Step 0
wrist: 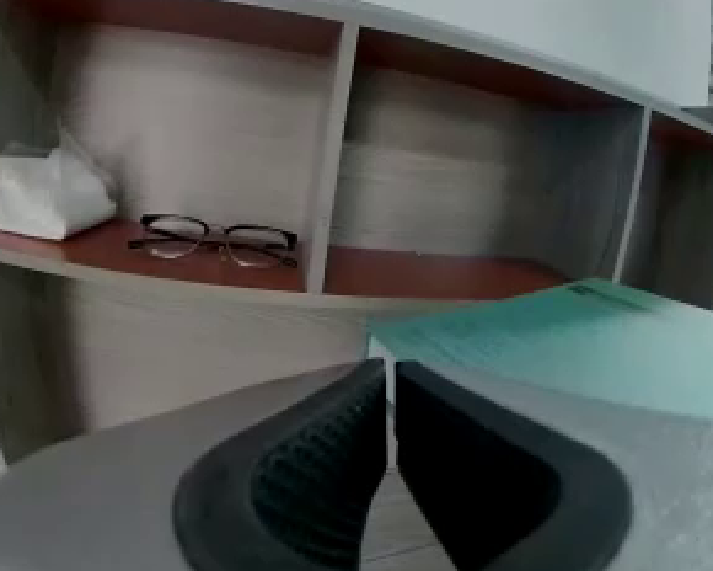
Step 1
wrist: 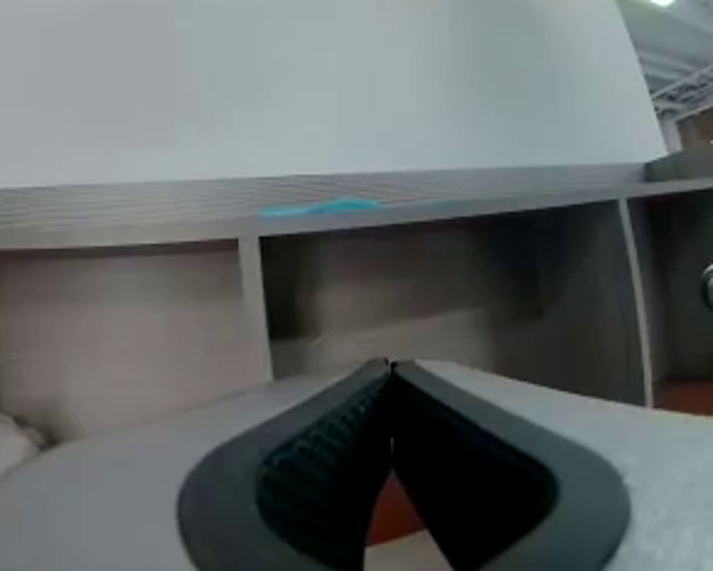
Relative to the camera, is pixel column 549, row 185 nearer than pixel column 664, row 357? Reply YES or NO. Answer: YES.
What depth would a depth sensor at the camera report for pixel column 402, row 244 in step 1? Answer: About 36.5 centimetres.
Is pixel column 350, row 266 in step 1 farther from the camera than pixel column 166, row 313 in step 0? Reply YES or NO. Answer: NO.
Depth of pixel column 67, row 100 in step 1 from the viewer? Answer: About 27.5 centimetres.
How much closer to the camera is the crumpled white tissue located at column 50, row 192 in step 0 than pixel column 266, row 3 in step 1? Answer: 6.1 centimetres.
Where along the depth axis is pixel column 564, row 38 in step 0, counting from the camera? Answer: About 35.2 centimetres.
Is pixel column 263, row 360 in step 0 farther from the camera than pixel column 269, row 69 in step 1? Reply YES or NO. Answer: YES.
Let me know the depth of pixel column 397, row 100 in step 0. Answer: About 35.8 centimetres.
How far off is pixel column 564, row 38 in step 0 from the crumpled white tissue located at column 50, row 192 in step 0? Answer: About 57.8 centimetres.
